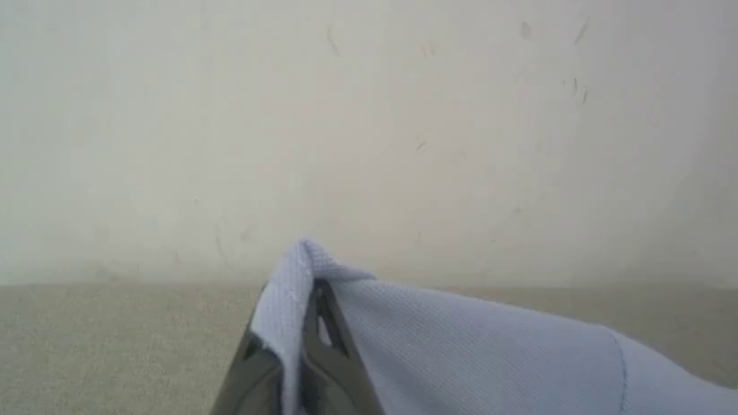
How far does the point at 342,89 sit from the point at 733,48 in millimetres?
441

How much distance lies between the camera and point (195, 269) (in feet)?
1.868

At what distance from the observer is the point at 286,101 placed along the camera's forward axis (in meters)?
0.476

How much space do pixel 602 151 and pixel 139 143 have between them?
0.548m

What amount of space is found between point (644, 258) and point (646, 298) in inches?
5.64

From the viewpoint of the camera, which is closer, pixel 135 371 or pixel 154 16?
pixel 135 371

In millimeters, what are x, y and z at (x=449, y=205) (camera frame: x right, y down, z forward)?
(99, -2, 581)

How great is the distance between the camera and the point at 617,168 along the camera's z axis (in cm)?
59.4

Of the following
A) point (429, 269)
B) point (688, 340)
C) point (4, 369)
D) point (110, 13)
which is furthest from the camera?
point (429, 269)

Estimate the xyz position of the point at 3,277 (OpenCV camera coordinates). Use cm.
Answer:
(-48.3, 9.2, 52.1)

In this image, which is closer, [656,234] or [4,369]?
[4,369]

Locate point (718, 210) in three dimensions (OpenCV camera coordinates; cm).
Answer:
(48.2, 0.5, 66.2)

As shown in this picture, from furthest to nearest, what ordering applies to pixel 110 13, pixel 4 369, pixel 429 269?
pixel 429 269 → pixel 110 13 → pixel 4 369

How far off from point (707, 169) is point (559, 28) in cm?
30.7

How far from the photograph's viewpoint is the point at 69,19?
0.396m

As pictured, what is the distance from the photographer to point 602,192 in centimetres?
61.0

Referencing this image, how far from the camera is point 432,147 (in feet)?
1.757

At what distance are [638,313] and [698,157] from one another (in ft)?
0.763

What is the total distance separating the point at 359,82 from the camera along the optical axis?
480mm

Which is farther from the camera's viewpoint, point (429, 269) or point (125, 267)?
point (429, 269)

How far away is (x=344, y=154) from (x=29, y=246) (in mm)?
417

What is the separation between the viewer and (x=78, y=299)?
0.385m

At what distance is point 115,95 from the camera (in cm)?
44.0
